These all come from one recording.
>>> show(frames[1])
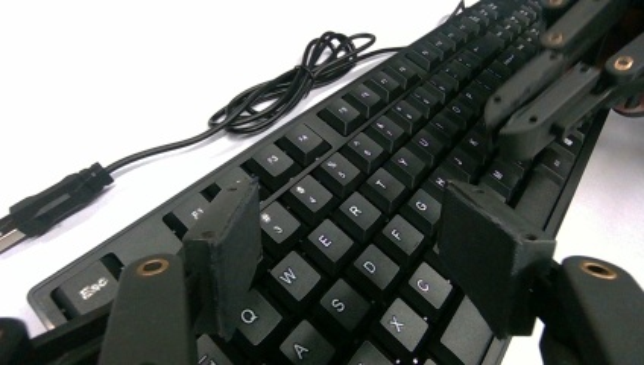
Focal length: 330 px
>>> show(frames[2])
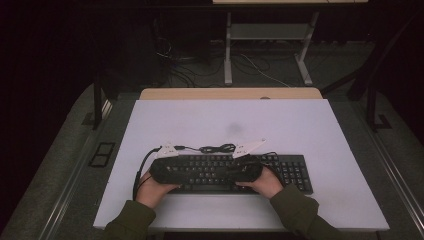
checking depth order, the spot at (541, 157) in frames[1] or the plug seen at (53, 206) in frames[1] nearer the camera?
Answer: The plug seen at (53, 206) in frames[1]
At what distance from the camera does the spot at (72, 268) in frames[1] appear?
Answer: 10.4 cm
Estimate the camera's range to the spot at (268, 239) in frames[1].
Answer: 12.2 cm
